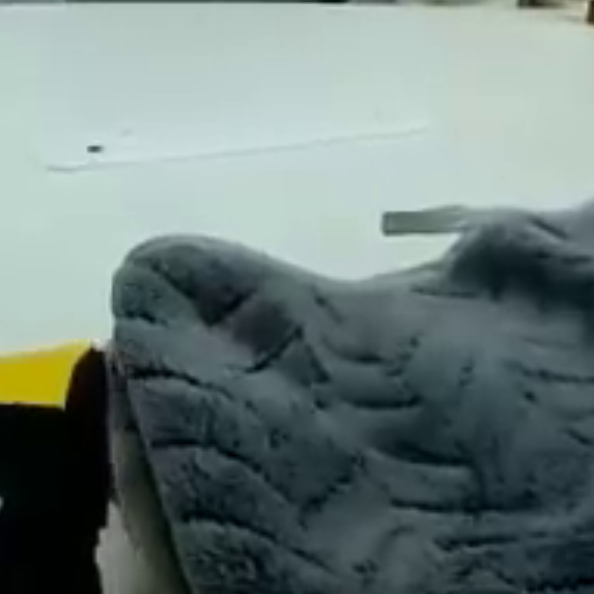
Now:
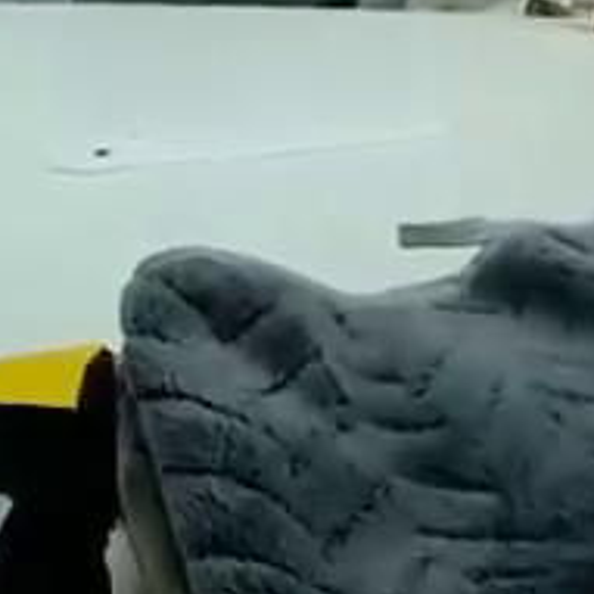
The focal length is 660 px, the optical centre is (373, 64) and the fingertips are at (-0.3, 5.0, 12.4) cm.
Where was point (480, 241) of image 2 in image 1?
[460, 228]
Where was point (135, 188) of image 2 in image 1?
[127, 183]
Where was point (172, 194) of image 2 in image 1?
[164, 188]
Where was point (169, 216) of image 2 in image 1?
[160, 207]
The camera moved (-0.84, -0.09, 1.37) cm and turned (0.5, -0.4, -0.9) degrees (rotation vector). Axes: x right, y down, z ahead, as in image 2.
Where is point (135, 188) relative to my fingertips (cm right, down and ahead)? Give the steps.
Same point in image 1: (127, 183)
Lens distortion: too large to triangulate
Depth by eye ≈ 33.0 cm
Right of the camera ≈ -12.6 cm
Down from the camera ≈ 6.6 cm
From the fingertips = (right, down, depth) - fingertips = (-12.6, 6.6, 33.0) - (-0.3, 5.0, 12.4) = (-12.3, 1.6, 20.6) cm
Between the fingers? no
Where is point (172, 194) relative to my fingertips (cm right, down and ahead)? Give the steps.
Same point in image 1: (164, 188)
Lens distortion: small
With the camera's turn undone = (164, 188) rotated by (-0.5, 0.4, 0.9) degrees = (167, 190)
Parallax in x = 167 - 172 = -5 px, too small to triangulate
Depth by eye ≈ 33.0 cm
Right of the camera ≈ -10.5 cm
Down from the camera ≈ 6.8 cm
From the fingertips = (right, down, depth) - fingertips = (-10.5, 6.8, 33.0) - (-0.3, 5.0, 12.4) = (-10.2, 1.8, 20.6) cm
Between the fingers? no
